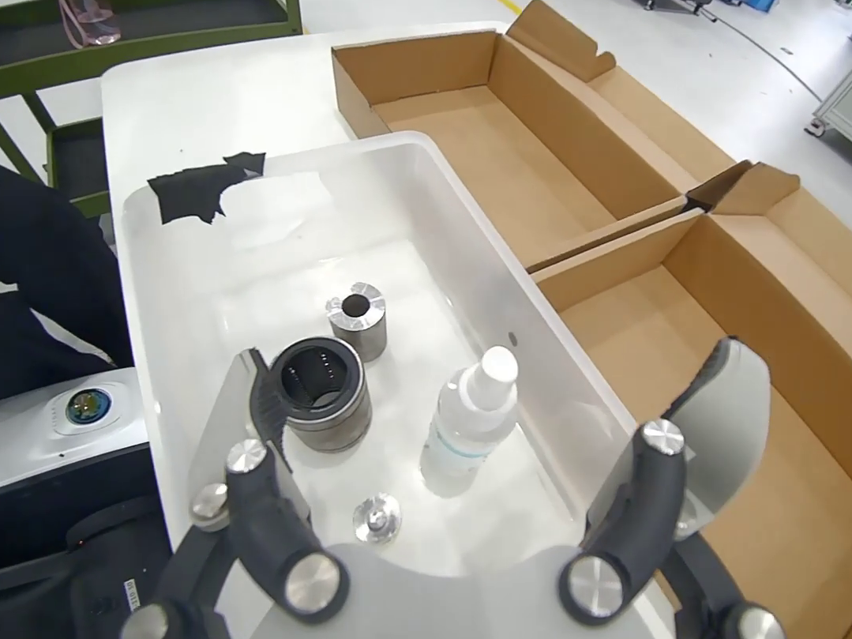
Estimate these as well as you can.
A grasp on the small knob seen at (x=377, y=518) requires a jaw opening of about 3cm.
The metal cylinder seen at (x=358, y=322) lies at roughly 24cm from the camera.
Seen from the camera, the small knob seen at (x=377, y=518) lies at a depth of 23cm.
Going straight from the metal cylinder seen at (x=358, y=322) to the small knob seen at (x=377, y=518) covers 12cm.
